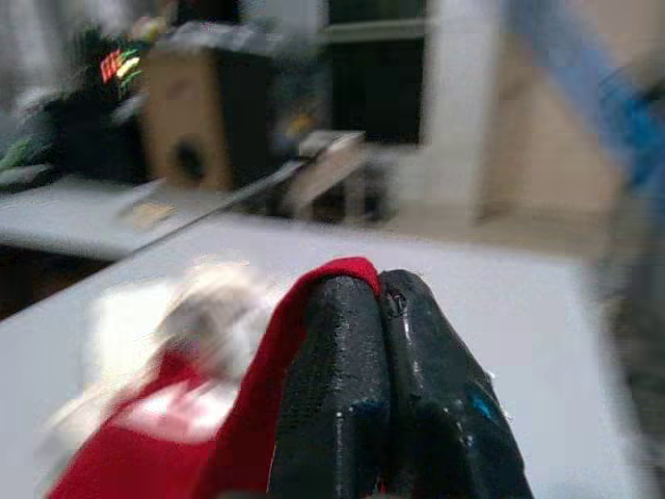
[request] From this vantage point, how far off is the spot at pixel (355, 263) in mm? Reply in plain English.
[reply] Roughly 92 millimetres from the viewpoint.
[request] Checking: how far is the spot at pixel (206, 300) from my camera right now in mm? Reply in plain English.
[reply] Roughly 377 millimetres.
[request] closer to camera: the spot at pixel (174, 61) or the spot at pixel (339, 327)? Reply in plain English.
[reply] Pretty sure it's the spot at pixel (339, 327).
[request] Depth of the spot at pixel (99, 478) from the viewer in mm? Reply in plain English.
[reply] I'd say 254 millimetres.
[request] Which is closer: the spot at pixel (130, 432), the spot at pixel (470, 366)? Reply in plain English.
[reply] The spot at pixel (470, 366) is in front.
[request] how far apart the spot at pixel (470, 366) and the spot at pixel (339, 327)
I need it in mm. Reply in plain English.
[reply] Just about 21 millimetres.
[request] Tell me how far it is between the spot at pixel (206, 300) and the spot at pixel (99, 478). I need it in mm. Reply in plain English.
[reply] Close to 156 millimetres.
